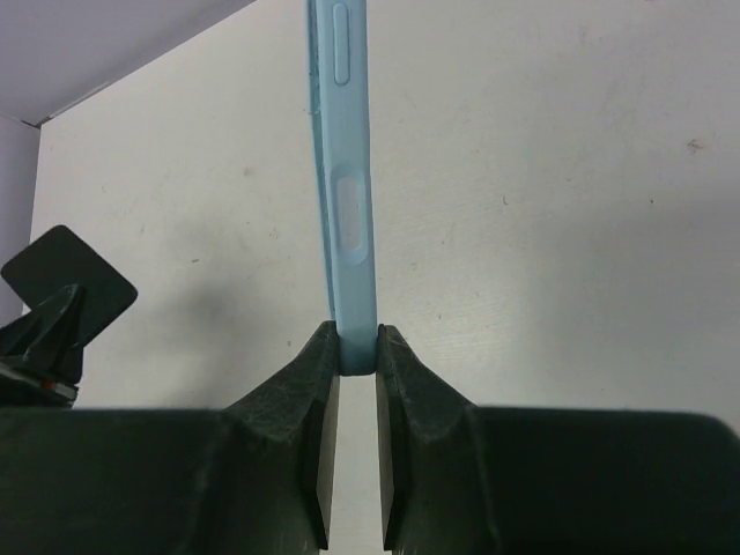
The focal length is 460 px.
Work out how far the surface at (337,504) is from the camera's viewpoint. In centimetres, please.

41.3 cm

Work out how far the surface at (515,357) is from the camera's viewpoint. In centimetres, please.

37.0 cm

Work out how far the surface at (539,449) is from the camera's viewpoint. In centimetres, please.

3.2 cm

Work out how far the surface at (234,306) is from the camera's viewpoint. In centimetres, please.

52.1 cm

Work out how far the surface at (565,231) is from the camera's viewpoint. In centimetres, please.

37.1 cm

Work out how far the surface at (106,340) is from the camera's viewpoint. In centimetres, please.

61.5 cm

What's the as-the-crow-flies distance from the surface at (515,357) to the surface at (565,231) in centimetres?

11.1 cm

